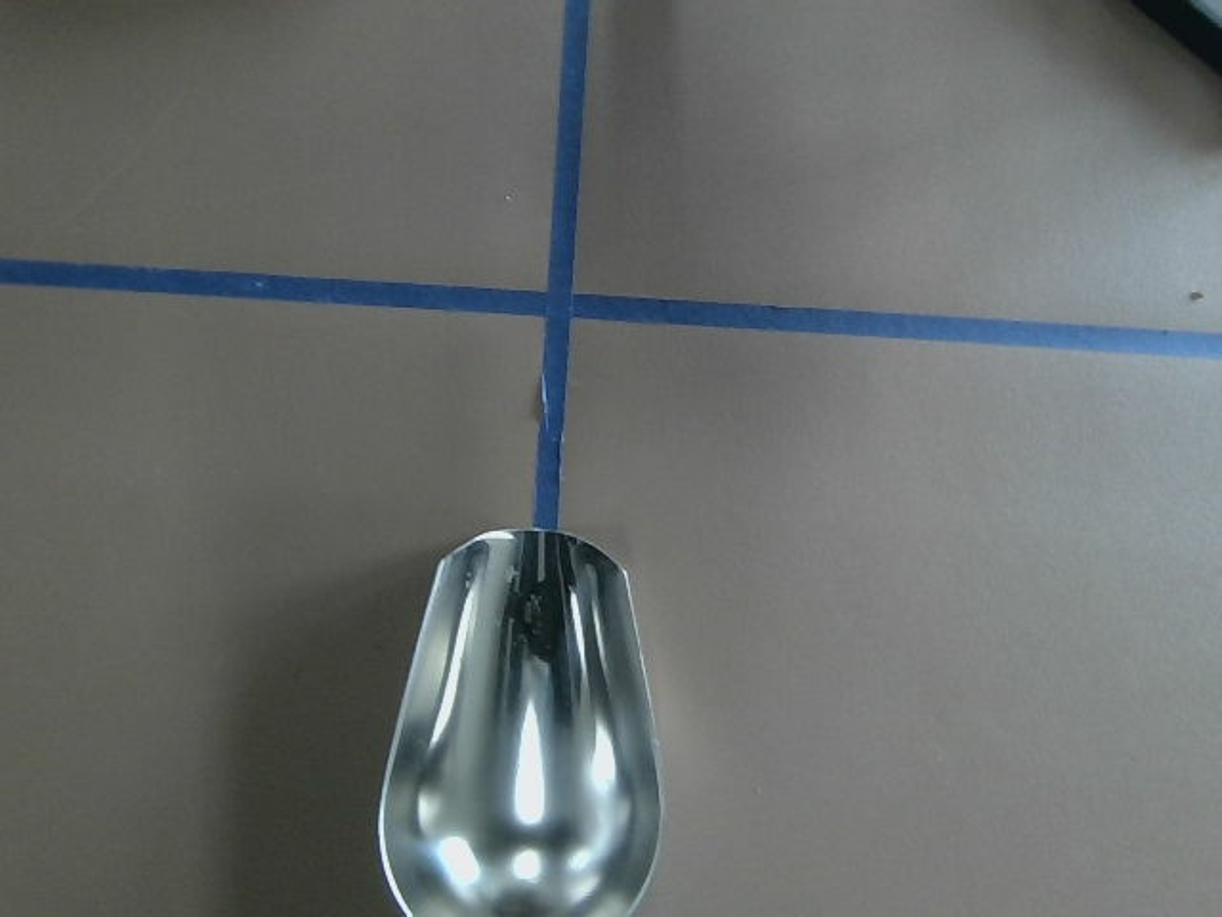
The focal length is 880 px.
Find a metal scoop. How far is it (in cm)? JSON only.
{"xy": [520, 810], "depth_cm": 31.9}
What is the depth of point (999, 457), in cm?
35.5
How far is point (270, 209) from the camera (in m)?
0.351
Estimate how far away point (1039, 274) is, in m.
0.359
